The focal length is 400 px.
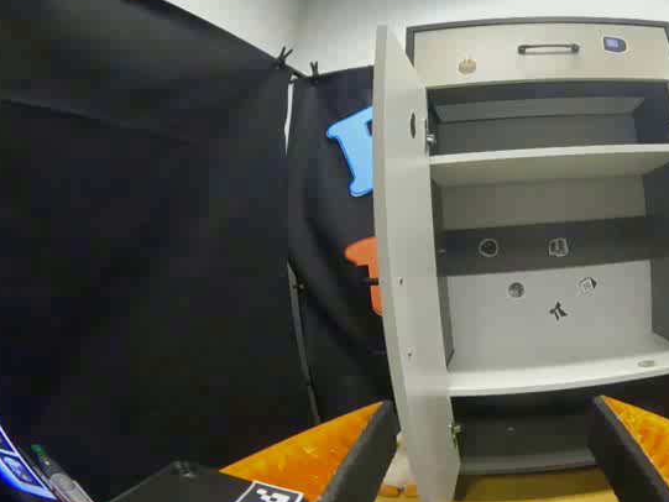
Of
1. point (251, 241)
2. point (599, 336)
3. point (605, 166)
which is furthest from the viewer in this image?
point (251, 241)

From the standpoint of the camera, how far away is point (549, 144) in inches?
31.98

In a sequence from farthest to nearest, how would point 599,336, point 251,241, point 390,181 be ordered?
point 251,241 → point 599,336 → point 390,181

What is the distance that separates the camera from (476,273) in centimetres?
89.0

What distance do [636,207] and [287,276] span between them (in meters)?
1.074

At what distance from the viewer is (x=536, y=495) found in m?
0.582

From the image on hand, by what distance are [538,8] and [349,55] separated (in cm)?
99.7

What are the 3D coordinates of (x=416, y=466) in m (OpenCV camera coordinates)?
(0.071, 0.299, 0.416)

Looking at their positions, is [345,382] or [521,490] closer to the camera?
[521,490]

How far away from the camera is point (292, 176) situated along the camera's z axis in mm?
1349

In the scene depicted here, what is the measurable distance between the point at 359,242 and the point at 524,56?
84.3 centimetres

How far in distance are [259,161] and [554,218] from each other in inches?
35.41

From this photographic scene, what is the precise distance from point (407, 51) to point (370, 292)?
847 millimetres

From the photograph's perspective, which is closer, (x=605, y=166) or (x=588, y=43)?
(x=588, y=43)

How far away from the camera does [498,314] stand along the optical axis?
34.30 inches

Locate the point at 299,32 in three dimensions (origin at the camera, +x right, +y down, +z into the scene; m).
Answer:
(-0.322, -1.333, 1.930)

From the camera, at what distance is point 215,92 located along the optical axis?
1050 millimetres

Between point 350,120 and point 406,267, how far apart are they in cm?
98.8

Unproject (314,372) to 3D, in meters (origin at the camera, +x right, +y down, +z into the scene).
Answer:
(-0.099, 0.485, 1.380)

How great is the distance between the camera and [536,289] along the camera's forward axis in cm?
83.7

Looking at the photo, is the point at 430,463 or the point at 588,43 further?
the point at 588,43

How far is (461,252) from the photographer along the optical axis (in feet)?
2.961

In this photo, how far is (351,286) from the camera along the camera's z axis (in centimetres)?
131.2
